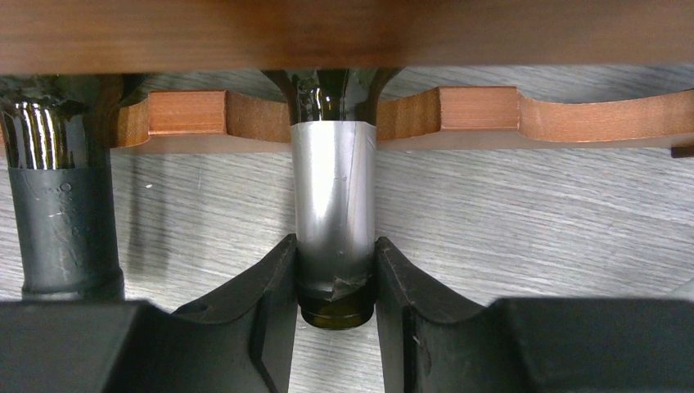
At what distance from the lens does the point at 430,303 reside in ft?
0.26

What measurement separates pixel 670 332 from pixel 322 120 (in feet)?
0.31

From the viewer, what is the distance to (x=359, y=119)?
11.4 centimetres

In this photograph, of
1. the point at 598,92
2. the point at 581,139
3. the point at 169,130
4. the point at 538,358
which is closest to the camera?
the point at 538,358

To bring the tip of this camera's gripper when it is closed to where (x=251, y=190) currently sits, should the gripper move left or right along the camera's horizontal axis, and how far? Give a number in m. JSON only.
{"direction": "left", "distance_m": 0.038}

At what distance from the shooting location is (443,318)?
0.216ft

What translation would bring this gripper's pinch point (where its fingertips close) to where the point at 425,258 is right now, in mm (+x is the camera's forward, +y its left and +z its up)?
(11, -40, -8)

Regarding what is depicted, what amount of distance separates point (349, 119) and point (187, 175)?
3.36 inches

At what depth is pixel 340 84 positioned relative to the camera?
0.11 metres

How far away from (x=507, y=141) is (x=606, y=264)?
82 millimetres

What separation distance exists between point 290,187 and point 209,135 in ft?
0.16

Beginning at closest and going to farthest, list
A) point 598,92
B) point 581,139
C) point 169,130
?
point 169,130 → point 581,139 → point 598,92

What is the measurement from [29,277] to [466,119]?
15.2 cm

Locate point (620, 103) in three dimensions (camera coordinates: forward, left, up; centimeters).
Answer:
(13.4, -10.7, 3.7)

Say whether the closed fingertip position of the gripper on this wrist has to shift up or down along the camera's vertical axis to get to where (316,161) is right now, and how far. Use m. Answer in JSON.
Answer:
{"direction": "up", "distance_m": 0.031}

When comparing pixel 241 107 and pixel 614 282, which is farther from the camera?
pixel 614 282

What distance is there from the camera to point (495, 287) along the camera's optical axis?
0.16m

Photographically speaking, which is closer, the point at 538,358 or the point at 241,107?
the point at 538,358

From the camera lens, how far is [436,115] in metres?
0.12

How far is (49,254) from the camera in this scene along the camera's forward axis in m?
0.11

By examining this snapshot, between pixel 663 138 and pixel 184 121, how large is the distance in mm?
178

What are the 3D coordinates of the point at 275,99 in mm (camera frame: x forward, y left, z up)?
(156, 30, 45)

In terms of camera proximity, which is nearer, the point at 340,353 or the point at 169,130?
the point at 169,130

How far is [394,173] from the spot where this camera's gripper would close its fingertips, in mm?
41

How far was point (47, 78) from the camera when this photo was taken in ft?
0.34

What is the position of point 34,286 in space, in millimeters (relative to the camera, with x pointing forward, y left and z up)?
(114, 100, -28)

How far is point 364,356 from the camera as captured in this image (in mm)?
162
